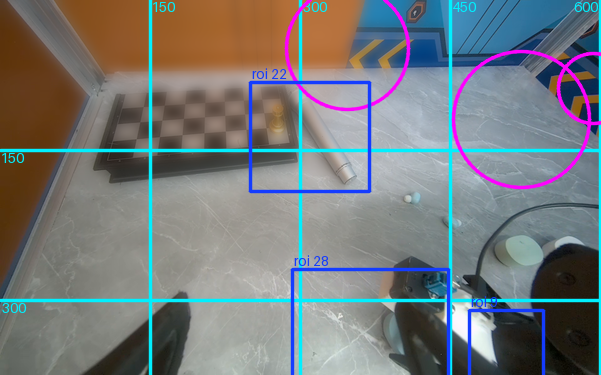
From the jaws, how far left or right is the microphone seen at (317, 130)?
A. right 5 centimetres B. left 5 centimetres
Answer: A
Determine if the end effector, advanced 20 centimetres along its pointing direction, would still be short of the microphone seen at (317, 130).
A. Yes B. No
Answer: A
